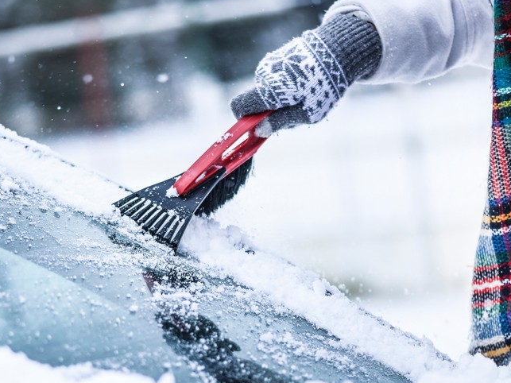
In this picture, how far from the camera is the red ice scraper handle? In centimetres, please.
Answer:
about 94.7 centimetres
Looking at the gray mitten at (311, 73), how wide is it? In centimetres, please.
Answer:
about 8.2 centimetres
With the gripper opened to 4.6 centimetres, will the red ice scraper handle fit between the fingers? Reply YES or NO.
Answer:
YES
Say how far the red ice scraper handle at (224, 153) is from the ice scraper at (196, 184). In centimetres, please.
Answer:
about 4.6 centimetres
